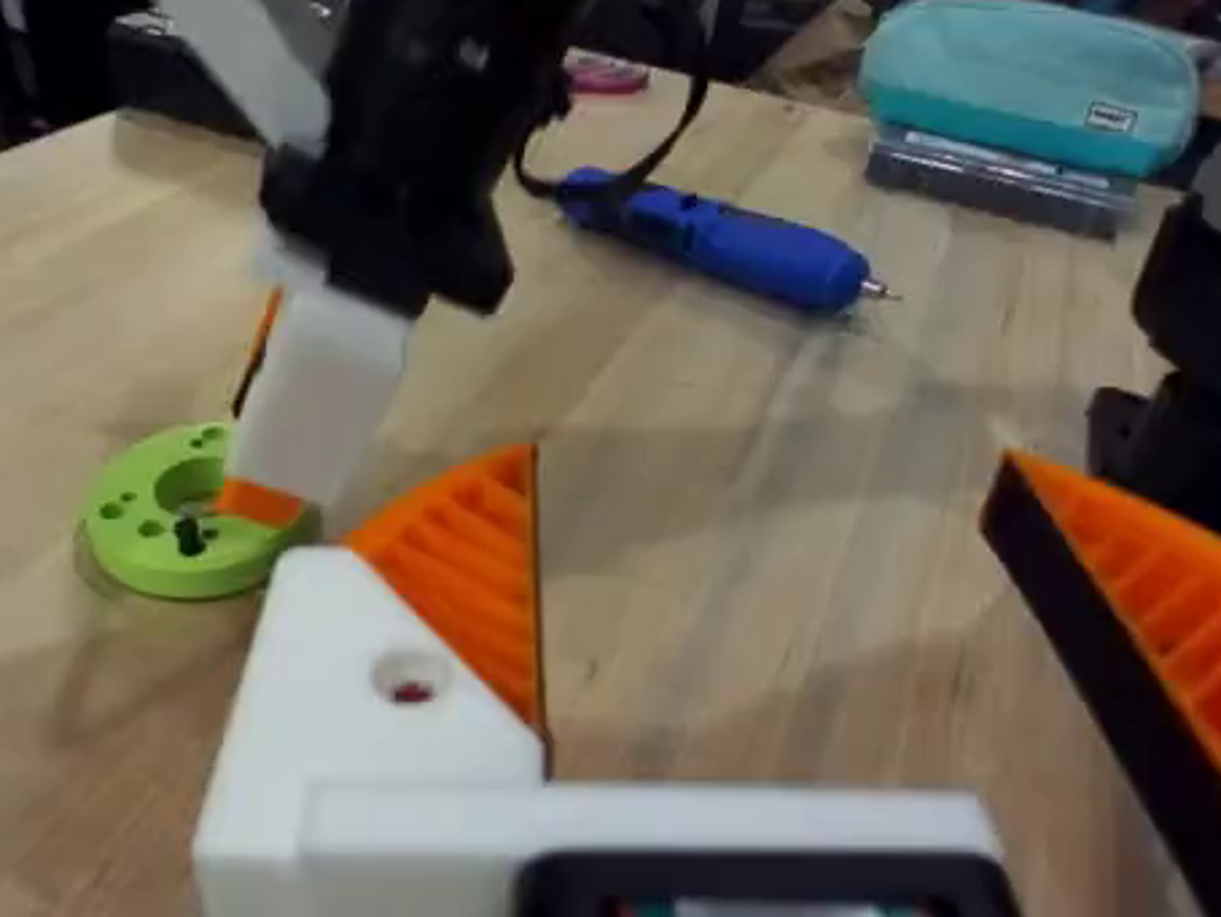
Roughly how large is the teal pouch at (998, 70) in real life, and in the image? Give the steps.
Actual size: about 24.2 cm
Edge pixels: (869, 42), (1195, 114)
Size in the image = sqrt((1195 - 869)^2 + (114 - 42)^2) = 334 px
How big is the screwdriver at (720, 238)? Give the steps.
Actual size: about 17.8 cm
Edge pixels: (619, 202), (884, 297)
Size in the image = sqrt((884 - 619)^2 + (297 - 202)^2) = 282 px
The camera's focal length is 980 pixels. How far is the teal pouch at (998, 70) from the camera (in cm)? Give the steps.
Depth = focal length * actual size / size in the image = 980 * 24.2 / 334 = 71.0 cm
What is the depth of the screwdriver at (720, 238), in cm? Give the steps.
Depth = focal length * actual size / size in the image = 980 * 17.8 / 282 = 61.9 cm
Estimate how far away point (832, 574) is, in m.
0.416
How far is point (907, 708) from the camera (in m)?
0.364
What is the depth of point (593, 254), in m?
0.629
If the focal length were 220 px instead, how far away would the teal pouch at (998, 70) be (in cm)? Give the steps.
Depth = focal length * actual size / size in the image = 220 * 24.2 / 334 = 15.9 cm
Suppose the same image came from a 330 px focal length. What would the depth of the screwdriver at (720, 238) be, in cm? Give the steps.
Depth = focal length * actual size / size in the image = 330 * 17.8 / 282 = 20.8 cm
